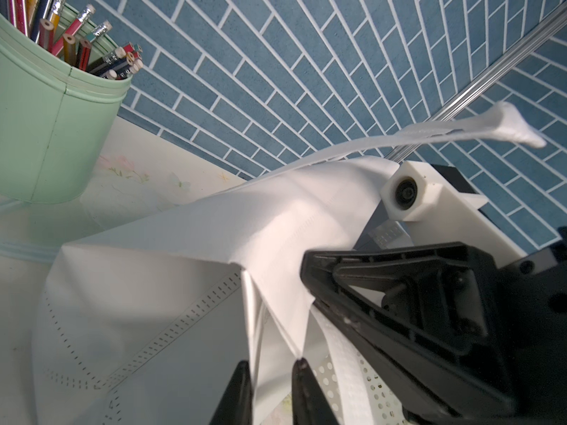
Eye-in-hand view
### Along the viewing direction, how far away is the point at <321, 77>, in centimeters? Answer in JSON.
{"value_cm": 55.7}

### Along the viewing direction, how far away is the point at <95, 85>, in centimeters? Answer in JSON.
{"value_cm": 20.1}

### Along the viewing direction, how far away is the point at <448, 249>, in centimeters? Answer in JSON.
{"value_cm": 11.0}

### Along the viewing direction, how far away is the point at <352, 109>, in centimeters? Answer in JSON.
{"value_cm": 65.7}

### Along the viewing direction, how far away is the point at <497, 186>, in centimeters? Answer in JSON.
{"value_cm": 67.4}

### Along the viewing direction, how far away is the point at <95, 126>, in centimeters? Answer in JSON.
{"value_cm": 22.9}

